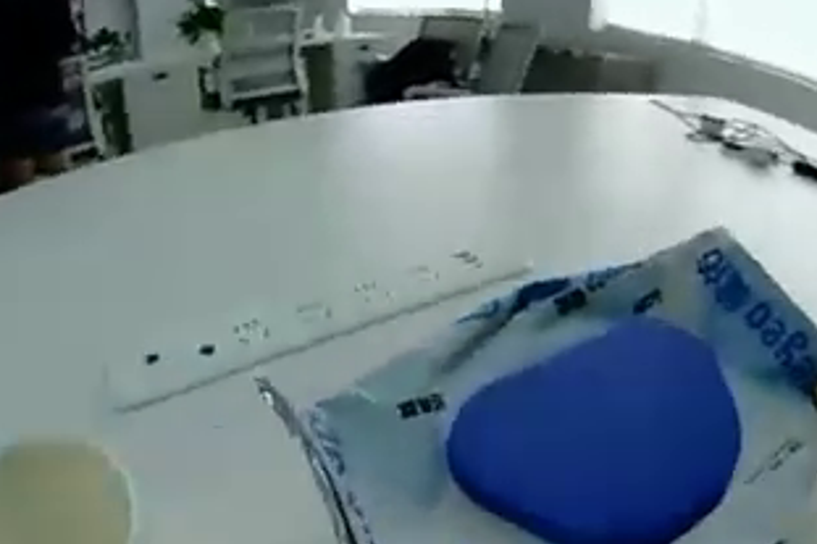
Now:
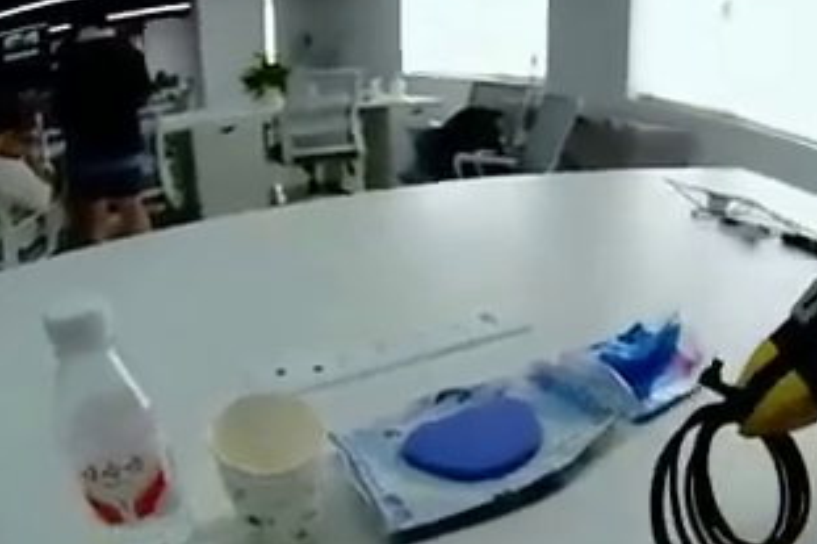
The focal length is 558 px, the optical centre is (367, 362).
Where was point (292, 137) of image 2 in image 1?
[231, 81]
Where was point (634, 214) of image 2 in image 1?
[621, 134]
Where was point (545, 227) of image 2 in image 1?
[523, 147]
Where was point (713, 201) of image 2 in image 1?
[708, 124]
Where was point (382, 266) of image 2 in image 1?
[315, 197]
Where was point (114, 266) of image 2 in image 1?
[0, 224]
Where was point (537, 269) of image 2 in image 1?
[523, 194]
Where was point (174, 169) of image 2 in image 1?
[106, 122]
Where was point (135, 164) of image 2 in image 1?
[57, 117]
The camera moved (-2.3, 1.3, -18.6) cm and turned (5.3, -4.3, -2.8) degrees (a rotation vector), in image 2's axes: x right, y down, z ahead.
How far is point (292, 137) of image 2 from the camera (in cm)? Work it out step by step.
Same point in image 1: (231, 81)
Lens distortion: too large to triangulate
Depth by eye ≈ 301.1 cm
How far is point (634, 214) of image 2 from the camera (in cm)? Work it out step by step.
Same point in image 1: (621, 134)
Lens distortion: too large to triangulate
Depth by eye ≈ 95.2 cm
